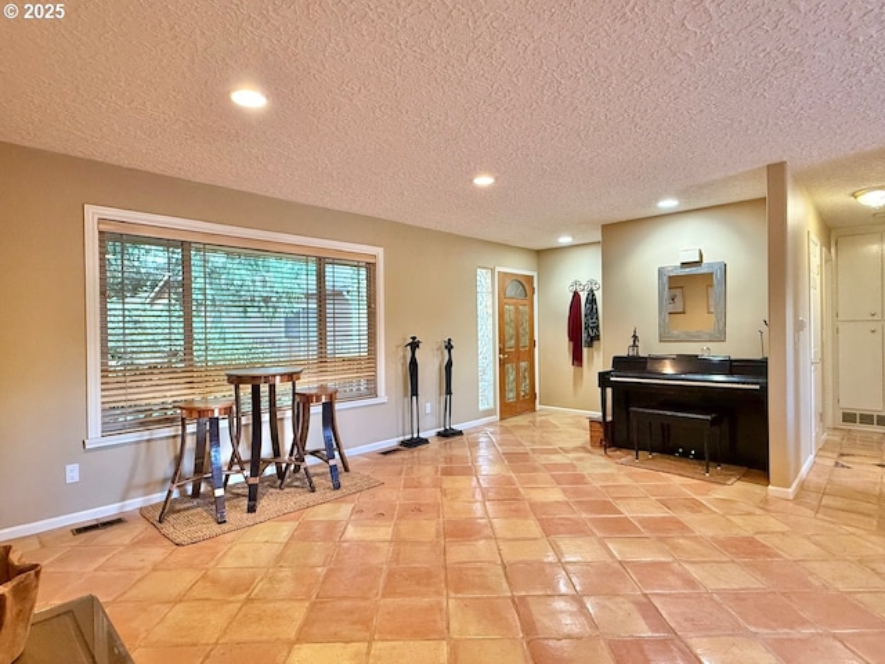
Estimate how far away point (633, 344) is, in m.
4.945
